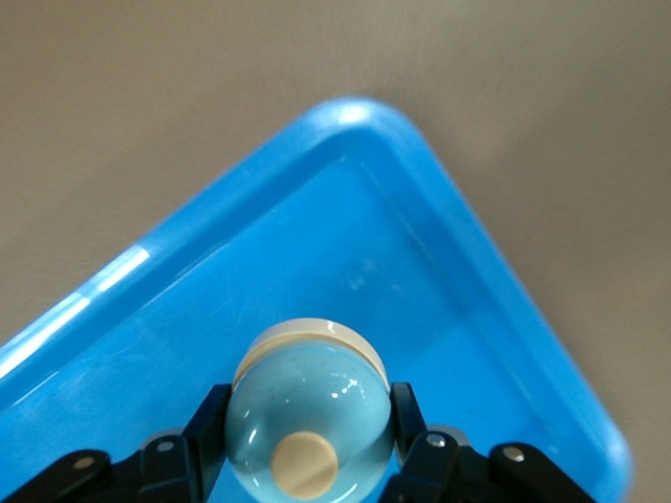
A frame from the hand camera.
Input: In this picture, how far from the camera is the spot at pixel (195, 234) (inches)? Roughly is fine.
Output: 7 in.
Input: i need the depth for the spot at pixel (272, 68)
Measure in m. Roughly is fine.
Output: 0.20 m.
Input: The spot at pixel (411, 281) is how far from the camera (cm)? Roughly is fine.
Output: 22 cm.
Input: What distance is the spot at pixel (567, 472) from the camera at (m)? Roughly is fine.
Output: 0.23 m.
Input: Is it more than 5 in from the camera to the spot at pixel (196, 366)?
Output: Yes.
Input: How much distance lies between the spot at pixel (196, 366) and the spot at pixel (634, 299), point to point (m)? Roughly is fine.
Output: 0.25 m.
